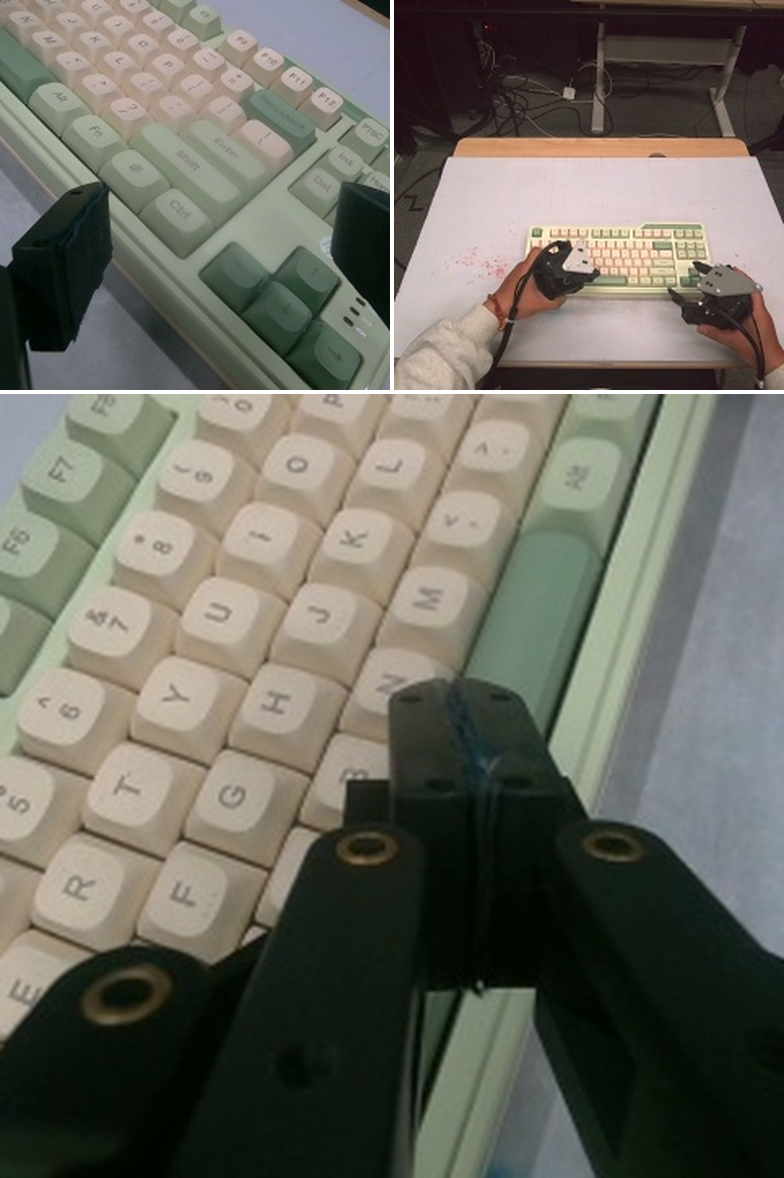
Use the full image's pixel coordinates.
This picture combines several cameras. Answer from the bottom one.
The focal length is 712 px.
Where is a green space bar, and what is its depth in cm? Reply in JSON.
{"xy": [527, 624], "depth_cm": 13.0}
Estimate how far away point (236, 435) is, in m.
0.149
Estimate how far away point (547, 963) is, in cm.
8.6
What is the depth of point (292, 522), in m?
0.142
